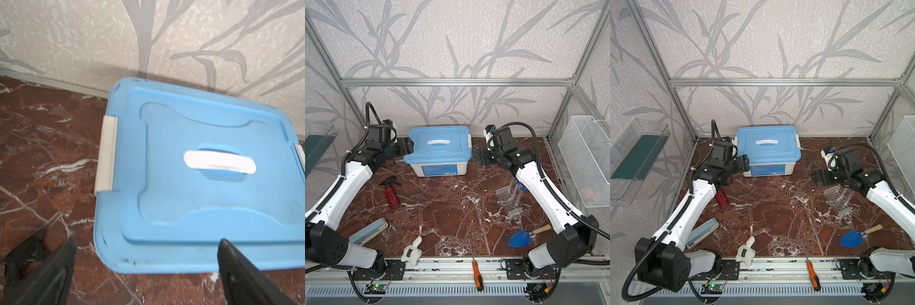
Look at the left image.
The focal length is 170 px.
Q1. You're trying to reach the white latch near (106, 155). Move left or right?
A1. left

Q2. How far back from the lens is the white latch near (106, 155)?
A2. 0.205 meters

